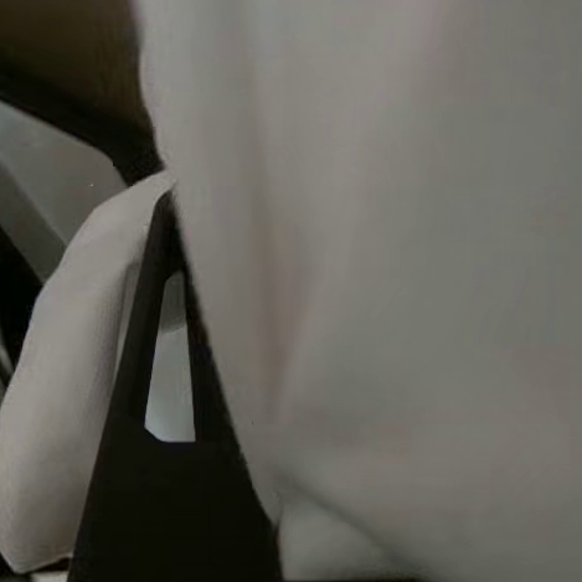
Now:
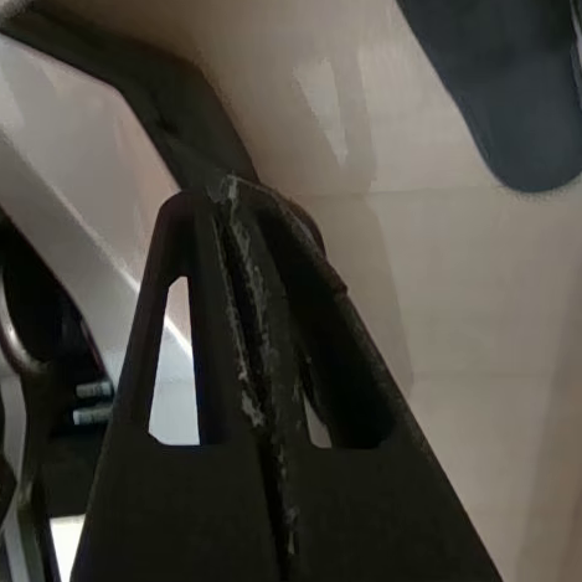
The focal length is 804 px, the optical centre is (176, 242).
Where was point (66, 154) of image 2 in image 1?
[66, 202]
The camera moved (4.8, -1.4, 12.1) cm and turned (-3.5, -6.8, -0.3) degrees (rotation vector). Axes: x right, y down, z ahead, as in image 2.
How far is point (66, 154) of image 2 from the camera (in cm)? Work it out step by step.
In image 1: (66, 202)
Lens distortion: small
With the camera's turn undone = (66, 202) rotated by (3.5, 6.8, 0.3) degrees = (162, 153)
Shift in x = 162 - 66 = 96 px
Pixels from centre = 162 - 176 = -14 px
Depth = (focal length × move right - pixels from centre × move ahead) / shift = (804 × 4.8 - (-14) × 12.1) / 96 = (3859.2 - (-169.4)) / 96 = 4028.6 / 96 = 42.0 cm
